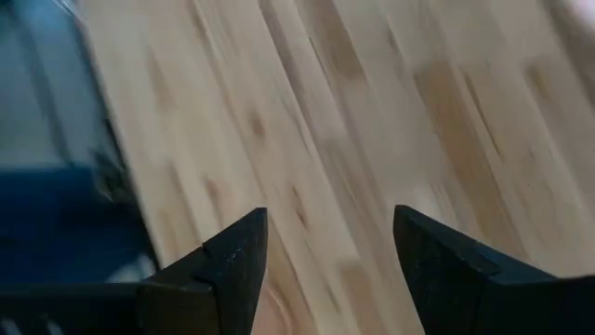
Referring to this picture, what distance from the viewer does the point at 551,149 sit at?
0.285 m

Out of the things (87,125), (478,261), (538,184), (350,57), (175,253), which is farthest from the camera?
(87,125)

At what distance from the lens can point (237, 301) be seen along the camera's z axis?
0.071 m

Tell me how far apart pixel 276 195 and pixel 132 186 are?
0.880 feet

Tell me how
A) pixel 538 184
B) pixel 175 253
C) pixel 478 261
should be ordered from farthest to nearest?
pixel 175 253
pixel 538 184
pixel 478 261

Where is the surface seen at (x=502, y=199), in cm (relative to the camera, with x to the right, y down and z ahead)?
(20.2, 3.2, 30.3)

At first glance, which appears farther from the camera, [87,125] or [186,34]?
[87,125]

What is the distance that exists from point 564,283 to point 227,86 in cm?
42.2

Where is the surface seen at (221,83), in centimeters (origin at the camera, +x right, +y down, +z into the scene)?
(-11.5, -11.9, 42.1)

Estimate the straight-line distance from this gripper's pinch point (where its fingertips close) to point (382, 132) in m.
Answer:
0.254

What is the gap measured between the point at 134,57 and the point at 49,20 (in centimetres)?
23.9

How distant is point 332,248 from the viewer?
0.375 m

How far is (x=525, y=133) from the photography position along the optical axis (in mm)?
292

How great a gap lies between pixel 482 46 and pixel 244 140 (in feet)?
0.972

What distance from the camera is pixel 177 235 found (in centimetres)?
47.1

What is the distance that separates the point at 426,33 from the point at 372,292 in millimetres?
300

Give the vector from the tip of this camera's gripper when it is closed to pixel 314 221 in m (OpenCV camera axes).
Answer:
(0.003, 0.048, 0.272)

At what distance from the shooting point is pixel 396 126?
33.7cm

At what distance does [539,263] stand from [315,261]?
237 mm

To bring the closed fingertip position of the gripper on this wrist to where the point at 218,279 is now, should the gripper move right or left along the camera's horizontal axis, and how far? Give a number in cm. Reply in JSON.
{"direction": "left", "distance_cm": 2.7}

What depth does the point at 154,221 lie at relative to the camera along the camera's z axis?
0.487m

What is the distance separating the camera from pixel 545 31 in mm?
281

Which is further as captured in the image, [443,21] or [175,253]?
[175,253]

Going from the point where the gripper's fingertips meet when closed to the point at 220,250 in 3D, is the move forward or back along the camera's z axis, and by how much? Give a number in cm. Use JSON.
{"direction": "back", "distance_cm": 3.9}

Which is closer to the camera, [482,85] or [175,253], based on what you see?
[482,85]

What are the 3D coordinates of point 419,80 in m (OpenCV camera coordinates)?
(0.126, -0.095, 0.325)

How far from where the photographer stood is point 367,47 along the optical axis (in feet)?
1.127
